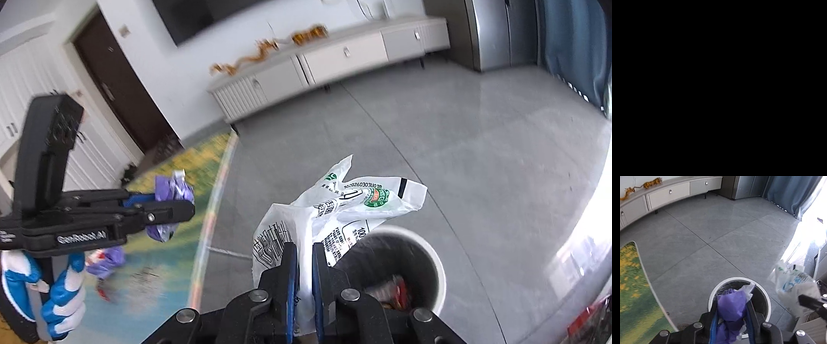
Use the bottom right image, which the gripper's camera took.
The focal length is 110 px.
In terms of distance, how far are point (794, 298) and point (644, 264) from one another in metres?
0.986

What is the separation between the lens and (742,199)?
1.783 metres

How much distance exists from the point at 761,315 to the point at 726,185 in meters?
1.962

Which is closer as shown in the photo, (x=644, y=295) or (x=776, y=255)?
(x=644, y=295)

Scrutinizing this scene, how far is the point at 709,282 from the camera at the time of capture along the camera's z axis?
739mm

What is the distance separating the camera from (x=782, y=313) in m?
0.642

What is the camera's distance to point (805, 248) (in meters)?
1.160

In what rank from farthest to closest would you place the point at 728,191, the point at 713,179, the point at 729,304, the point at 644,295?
the point at 728,191, the point at 713,179, the point at 644,295, the point at 729,304

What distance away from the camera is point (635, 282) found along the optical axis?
0.675 ft

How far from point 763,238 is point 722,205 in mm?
826

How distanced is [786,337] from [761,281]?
2.548ft

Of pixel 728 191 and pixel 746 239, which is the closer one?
pixel 746 239

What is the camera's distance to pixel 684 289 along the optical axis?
688 mm

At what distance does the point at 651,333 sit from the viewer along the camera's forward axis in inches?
5.80

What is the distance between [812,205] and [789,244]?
1257mm

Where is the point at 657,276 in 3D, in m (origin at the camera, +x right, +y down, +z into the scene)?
(-0.479, 0.102, 0.724)

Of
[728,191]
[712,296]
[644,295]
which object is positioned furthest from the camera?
[728,191]

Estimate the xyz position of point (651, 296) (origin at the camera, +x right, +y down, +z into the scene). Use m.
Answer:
(-0.152, 0.071, 0.193)

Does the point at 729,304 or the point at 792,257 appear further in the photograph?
the point at 792,257

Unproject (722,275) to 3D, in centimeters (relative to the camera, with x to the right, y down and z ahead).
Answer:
(-0.5, 10.8, 78.5)

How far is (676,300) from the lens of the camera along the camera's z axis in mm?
632

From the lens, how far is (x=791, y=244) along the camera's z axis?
1.150 metres

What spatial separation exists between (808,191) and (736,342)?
7.593 feet
